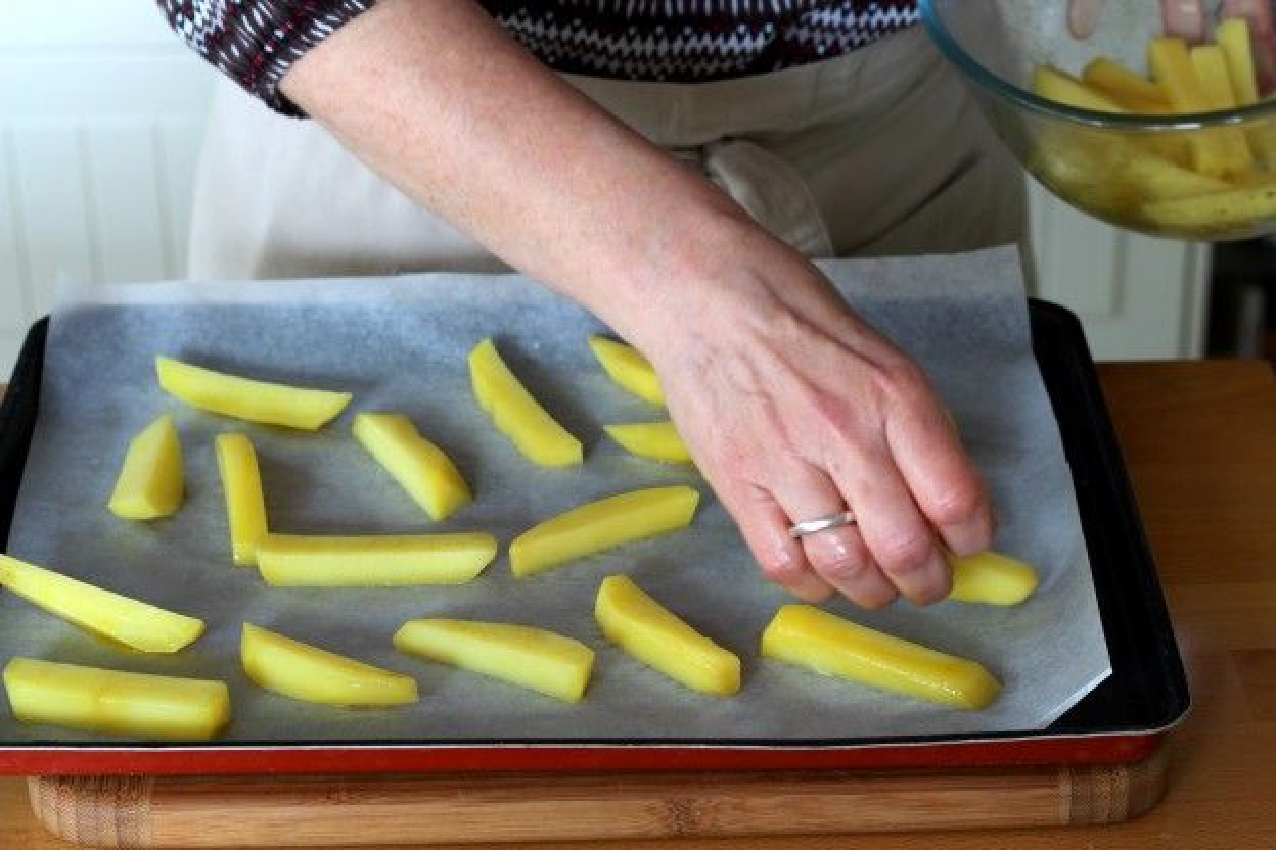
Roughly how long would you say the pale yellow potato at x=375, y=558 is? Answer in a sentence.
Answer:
The length of the pale yellow potato at x=375, y=558 is about 0.08 meters.
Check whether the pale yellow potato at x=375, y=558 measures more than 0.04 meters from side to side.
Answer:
No.
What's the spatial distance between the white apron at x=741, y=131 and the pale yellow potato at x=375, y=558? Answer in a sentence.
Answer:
The 3D distance between the white apron at x=741, y=131 and the pale yellow potato at x=375, y=558 comes to 0.25 meters.
